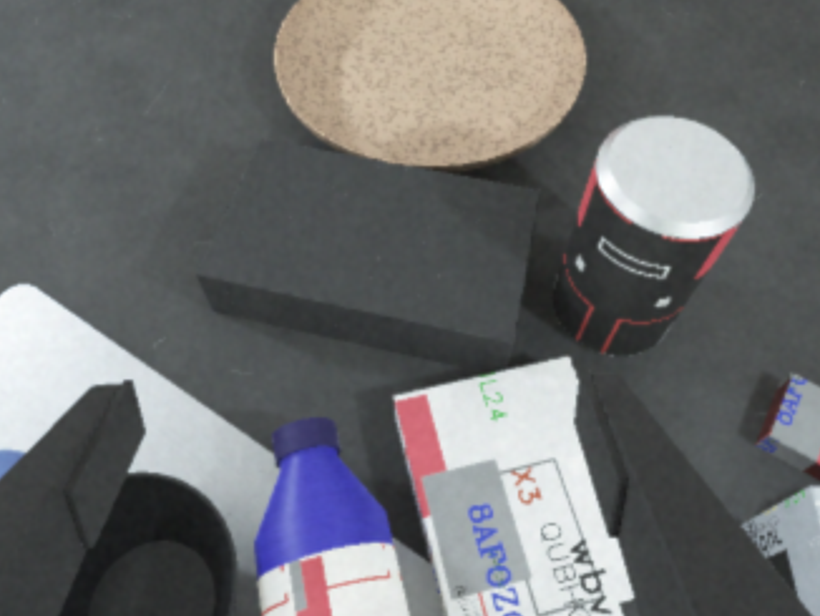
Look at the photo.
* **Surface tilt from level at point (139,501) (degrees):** 69°
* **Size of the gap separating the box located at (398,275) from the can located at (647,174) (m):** 0.018 metres
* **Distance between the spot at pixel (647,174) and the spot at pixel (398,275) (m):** 0.132 metres
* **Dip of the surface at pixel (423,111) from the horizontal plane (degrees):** 0°
